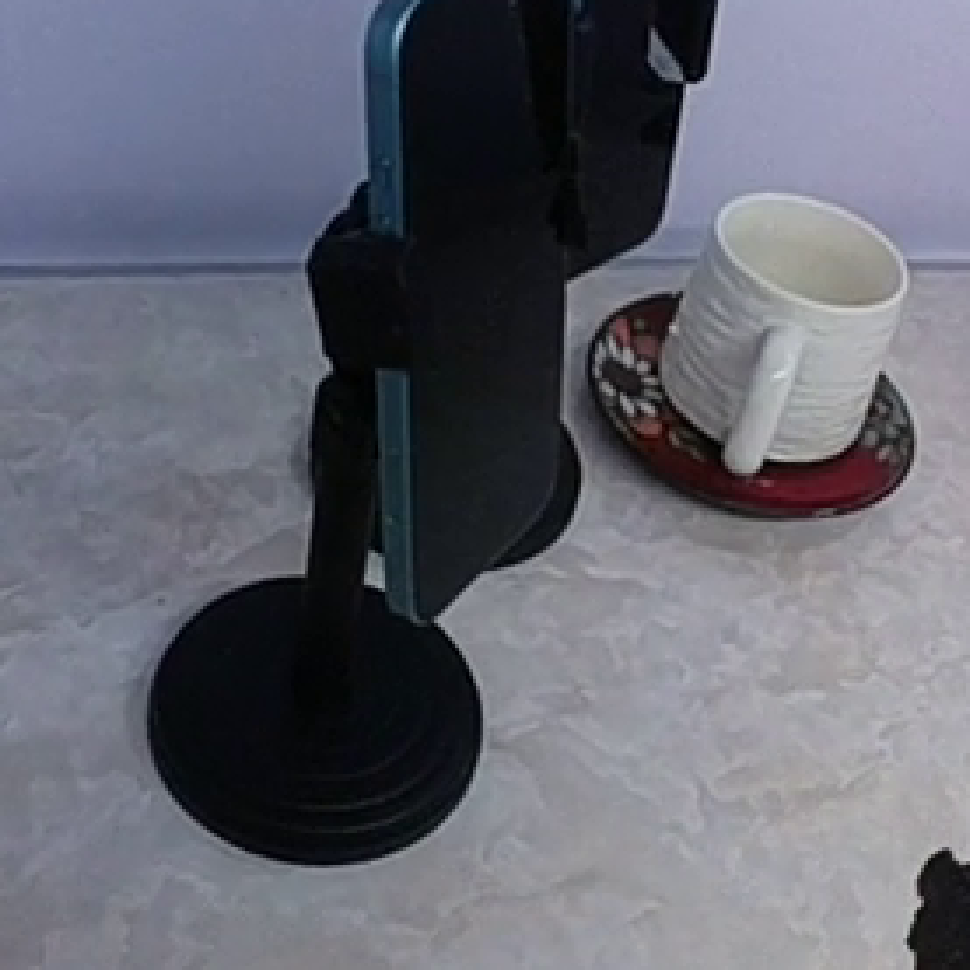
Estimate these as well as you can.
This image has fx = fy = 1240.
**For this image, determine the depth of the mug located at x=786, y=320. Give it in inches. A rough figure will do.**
19 in

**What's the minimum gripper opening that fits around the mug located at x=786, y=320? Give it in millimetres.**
95 mm

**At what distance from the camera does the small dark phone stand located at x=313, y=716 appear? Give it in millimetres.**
390 mm

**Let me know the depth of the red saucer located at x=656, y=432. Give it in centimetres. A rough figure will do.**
54 cm

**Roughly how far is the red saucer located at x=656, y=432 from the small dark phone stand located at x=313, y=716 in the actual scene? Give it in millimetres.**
221 mm

